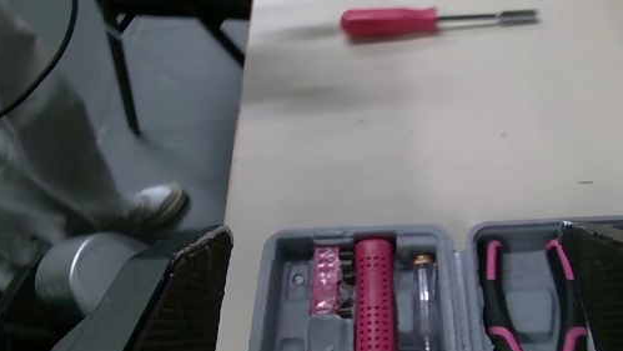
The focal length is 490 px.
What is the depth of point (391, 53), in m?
0.439
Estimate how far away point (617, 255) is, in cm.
8.2
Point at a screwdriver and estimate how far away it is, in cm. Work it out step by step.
Pixel: (360, 21)
Endpoints: (341, 24), (537, 17)
Size in pixels = √((537 − 341)² + (24 − 17)²) = 196 px
Actual size ≈ 17.9 cm
Distance = focal length × actual size / size in pixels = 490 × 17.9 / 196 = 44.8 cm
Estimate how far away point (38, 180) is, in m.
0.778
